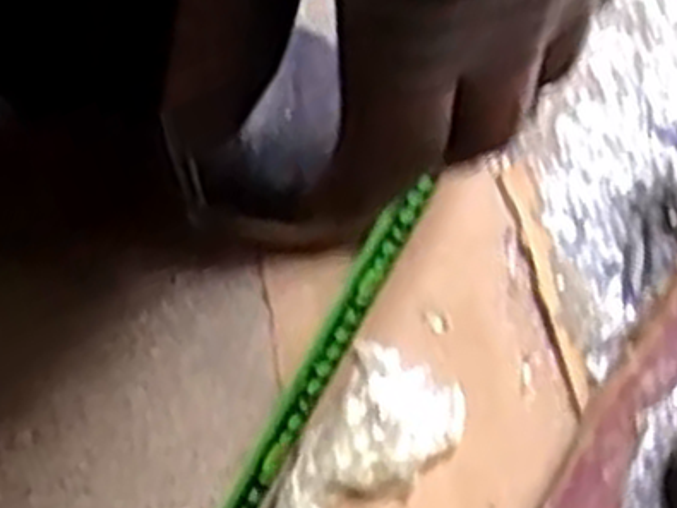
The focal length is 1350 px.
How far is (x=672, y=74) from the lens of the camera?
762 millimetres

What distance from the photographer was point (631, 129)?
0.748 m

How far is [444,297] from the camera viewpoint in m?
0.703

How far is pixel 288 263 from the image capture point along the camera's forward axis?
2.310ft

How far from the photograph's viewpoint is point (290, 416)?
0.636 m

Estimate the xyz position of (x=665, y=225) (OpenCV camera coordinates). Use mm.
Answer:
(176, -15, 726)

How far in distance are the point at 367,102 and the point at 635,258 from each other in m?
0.463

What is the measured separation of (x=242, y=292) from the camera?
2.308 feet

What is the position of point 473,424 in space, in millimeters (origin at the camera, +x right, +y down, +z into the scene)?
(69, 87, 679)

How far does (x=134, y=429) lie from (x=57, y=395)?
4.4 cm

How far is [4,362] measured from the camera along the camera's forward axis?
2.311 feet

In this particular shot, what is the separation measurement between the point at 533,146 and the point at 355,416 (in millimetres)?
183

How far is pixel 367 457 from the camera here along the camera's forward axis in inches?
26.31

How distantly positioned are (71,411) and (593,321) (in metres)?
0.275

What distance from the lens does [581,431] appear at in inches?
25.59

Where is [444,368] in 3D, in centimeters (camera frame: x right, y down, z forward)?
(5.5, 5.9, 69.1)
